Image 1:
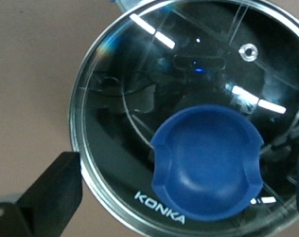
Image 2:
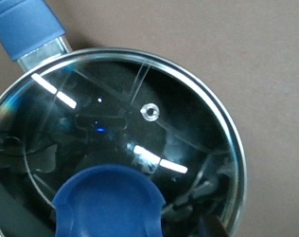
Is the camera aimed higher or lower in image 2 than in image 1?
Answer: higher
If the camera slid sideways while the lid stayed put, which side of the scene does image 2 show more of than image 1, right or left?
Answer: right
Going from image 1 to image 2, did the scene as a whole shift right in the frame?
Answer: no
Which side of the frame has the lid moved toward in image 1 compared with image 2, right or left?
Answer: right
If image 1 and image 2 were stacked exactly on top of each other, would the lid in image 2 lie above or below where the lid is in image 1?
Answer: below
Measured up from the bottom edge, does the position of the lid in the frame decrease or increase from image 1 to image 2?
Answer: decrease
